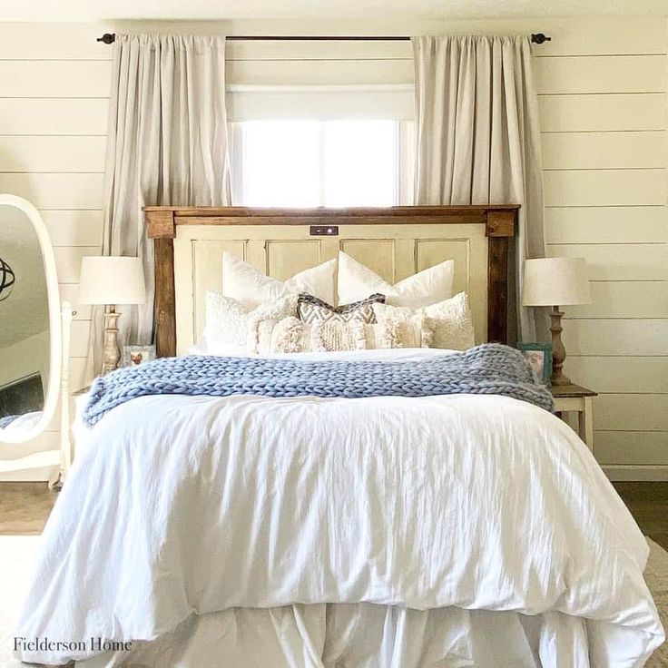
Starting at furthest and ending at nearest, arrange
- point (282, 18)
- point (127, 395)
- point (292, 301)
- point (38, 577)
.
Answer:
point (282, 18), point (292, 301), point (127, 395), point (38, 577)

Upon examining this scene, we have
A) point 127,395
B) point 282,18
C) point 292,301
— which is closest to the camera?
point 127,395

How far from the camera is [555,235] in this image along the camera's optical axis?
12.1ft

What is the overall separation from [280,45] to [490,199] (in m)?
1.34

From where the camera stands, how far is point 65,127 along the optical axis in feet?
12.0

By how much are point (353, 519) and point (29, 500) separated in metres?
2.38

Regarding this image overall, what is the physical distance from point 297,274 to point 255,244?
10.6 inches

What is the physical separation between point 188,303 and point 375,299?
3.28ft

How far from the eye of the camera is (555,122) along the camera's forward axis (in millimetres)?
3674

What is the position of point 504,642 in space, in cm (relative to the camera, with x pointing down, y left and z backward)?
(73, -40, -169)

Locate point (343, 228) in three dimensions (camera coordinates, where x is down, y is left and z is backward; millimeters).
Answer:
(-531, -48, -3570)

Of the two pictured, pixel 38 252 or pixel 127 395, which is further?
pixel 38 252

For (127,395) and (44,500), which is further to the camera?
(44,500)

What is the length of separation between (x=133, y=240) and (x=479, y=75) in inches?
76.4

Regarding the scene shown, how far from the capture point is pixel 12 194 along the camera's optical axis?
3611 mm

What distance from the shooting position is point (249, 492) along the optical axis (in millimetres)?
1640

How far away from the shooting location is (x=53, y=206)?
369 cm

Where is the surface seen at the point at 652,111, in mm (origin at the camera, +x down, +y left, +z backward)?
(-1148, -1639, -3662)

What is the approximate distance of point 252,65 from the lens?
3.66 metres

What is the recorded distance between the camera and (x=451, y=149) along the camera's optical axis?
360cm

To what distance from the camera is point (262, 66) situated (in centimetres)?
367

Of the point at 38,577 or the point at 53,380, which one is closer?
the point at 38,577

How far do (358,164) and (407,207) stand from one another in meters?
0.46
